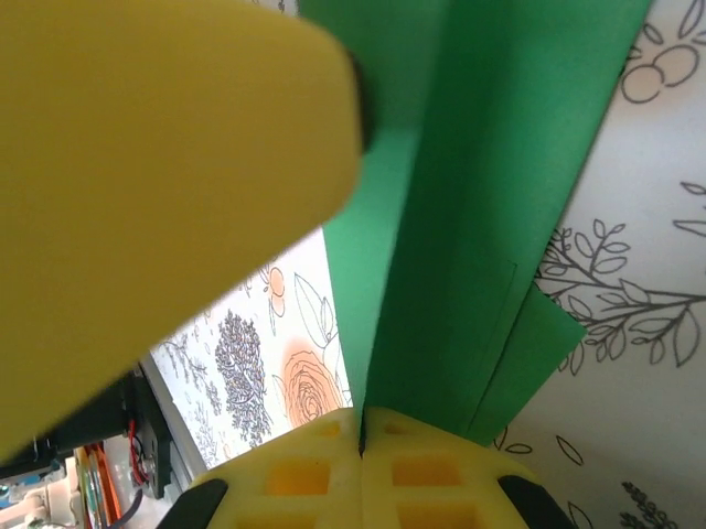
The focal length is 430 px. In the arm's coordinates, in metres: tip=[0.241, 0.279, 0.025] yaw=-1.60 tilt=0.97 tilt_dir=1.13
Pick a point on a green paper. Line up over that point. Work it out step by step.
Green paper: pixel (545, 333)
Spot straight below the gripper: (396, 415)
Gap right in the image: about 0.033 m
Gap up in the image: about 0.025 m
Image right, in the arm's axes = (cos(yaw), sin(yaw)) = (cos(-1.60), sin(-1.60)) = (-0.029, -1.000)
Image up, in the arm's axes = (-sin(yaw), cos(yaw)) = (1.000, -0.029)
Move = gap right * image right + gap up * image up = 0.033 * (-0.029, -1.000) + 0.025 * (1.000, -0.029) = (0.024, -0.034) m
Goal = tip + move = (0.241, 0.279) + (0.024, -0.034) = (0.265, 0.245) m
Distance to move = sqrt(0.024^2 + (-0.034)^2) = 0.042 m
Already lined up (within 0.02 m)? 0.042 >= 0.02, so no
